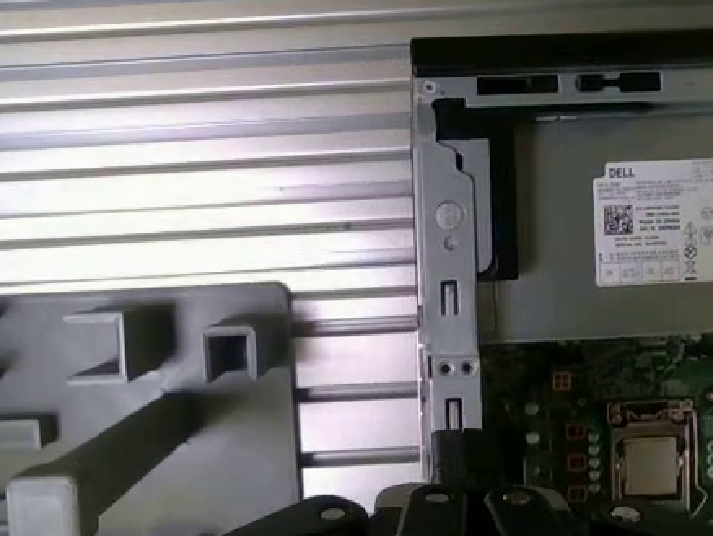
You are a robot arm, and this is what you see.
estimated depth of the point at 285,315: 38.0 centimetres
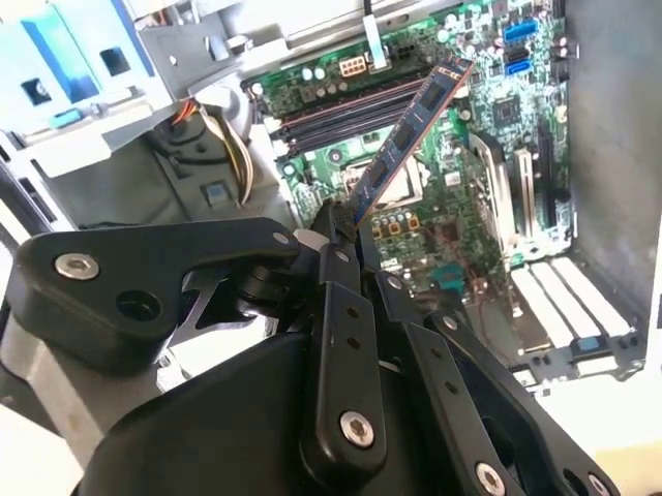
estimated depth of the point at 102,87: 18.8 centimetres
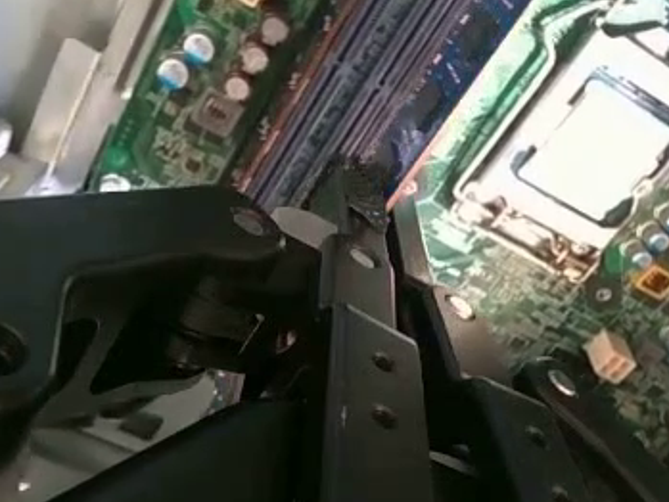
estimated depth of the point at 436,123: 15.7 centimetres
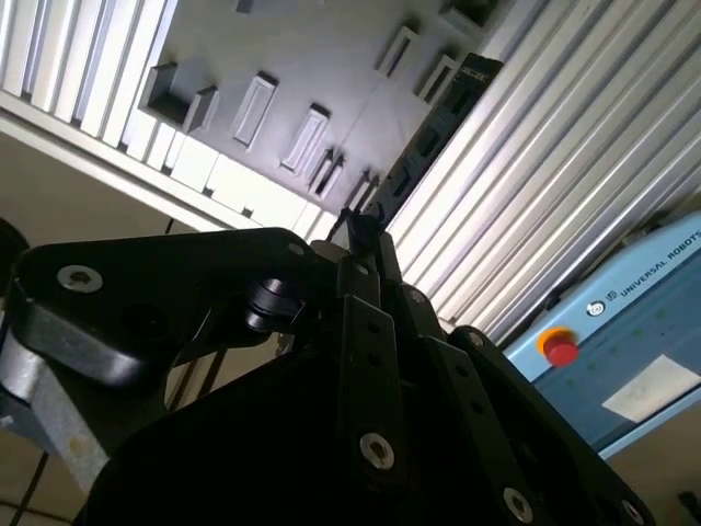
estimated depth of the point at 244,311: 10.5 centimetres
